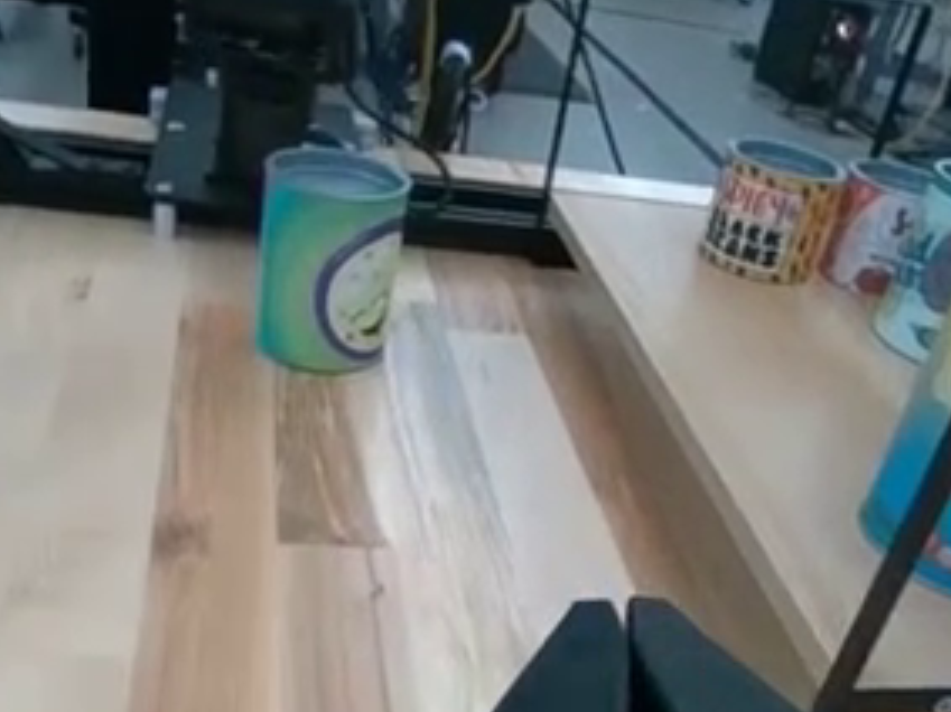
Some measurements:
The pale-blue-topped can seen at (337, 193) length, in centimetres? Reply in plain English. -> It's about 10.3 cm long.
